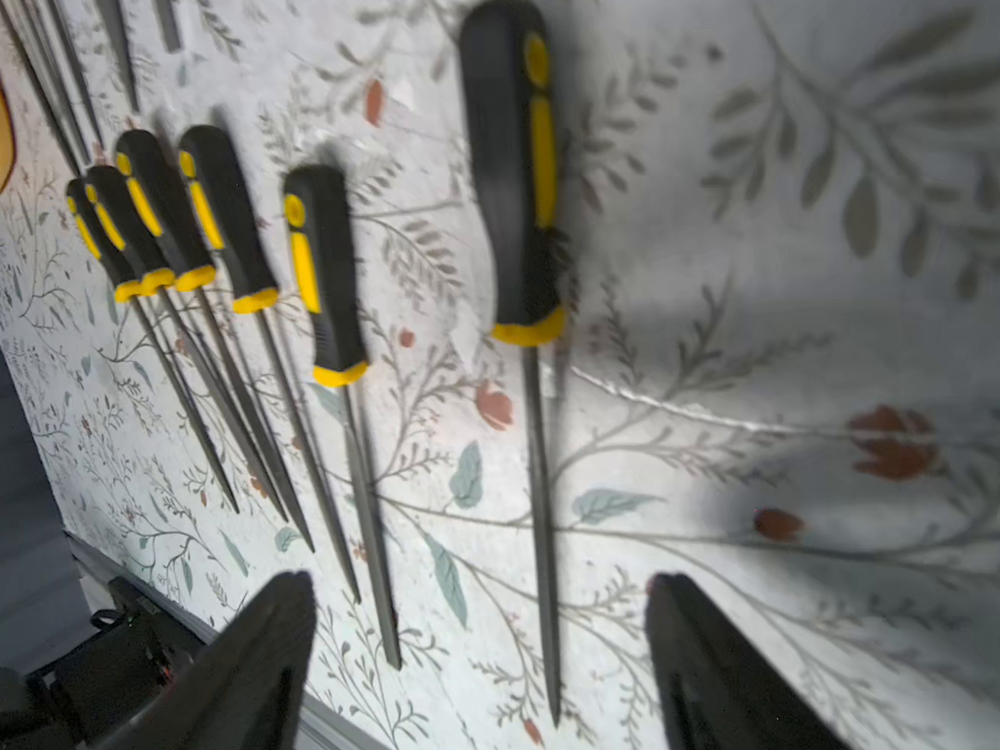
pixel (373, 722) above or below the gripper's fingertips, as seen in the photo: Below
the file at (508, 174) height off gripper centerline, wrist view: Up by 6.6 centimetres
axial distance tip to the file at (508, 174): 3.4 centimetres
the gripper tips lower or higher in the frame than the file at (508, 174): Lower
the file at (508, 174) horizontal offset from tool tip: Right by 0.3 centimetres
